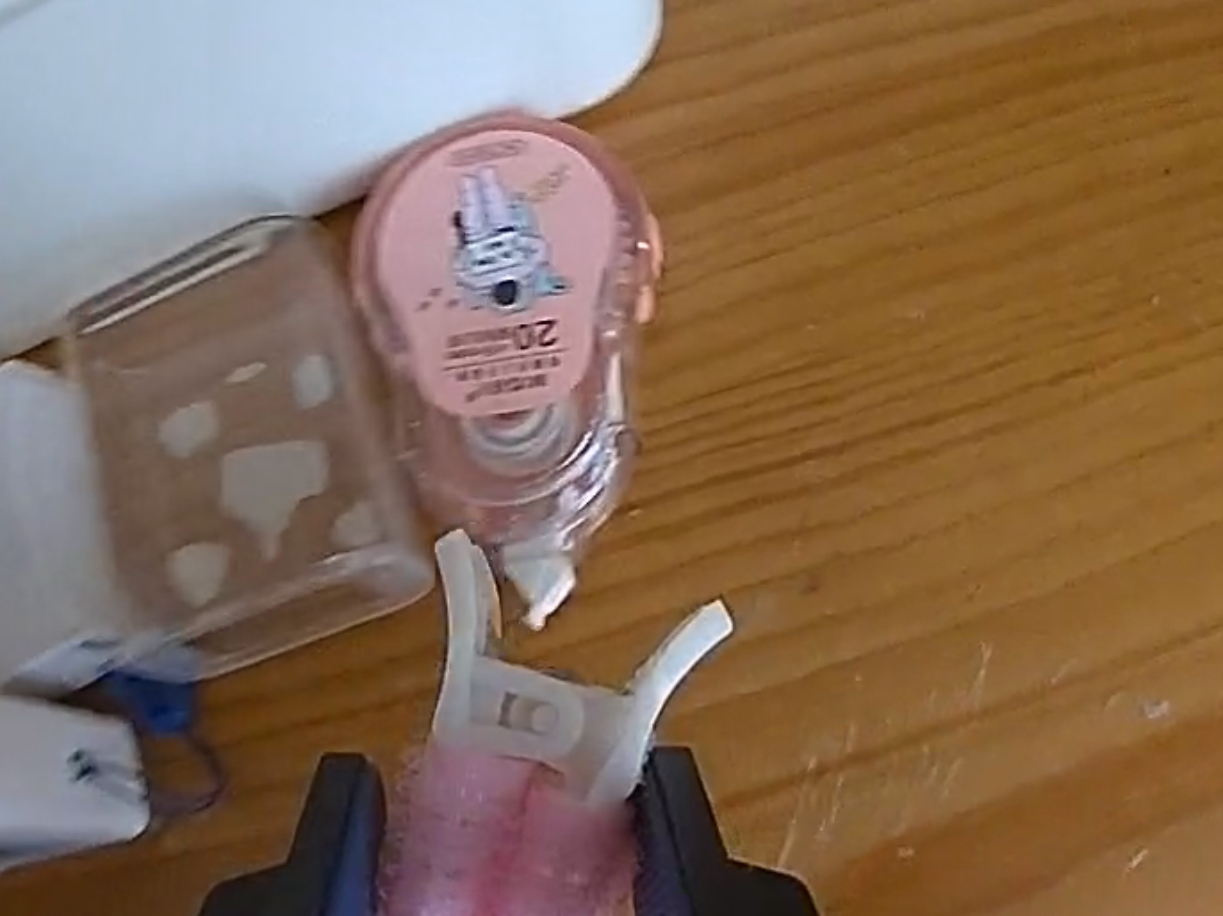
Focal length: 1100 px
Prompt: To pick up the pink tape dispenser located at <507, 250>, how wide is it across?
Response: Roughly 3.7cm.

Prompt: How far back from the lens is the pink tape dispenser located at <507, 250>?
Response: Depth: 16.4cm.

